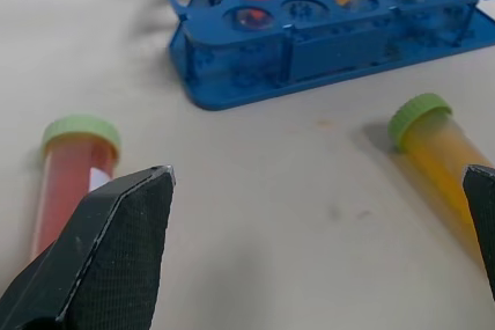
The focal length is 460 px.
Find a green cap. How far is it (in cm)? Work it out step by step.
Position in the image: (421, 104)
Edge pixels: (390, 135), (441, 98)
Size in the image = sqrt((441 - 390)^2 + (135 - 98)^2) = 63 px
Actual size: about 3.2 cm
Distance = focal length * actual size / size in the image = 460 * 3.2 / 63 = 23.4 cm
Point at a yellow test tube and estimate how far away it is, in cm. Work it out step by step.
Position in the image: (423, 129)
Edge pixels: (433, 184), (480, 152)
Size in the image = sqrt((480 - 433)^2 + (184 - 152)^2) = 57 px
Actual size: about 2.6 cm
Distance = focal length * actual size / size in the image = 460 * 2.6 / 57 = 21.0 cm
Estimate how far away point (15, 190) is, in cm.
20.0
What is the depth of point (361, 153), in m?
0.24
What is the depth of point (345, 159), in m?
0.23
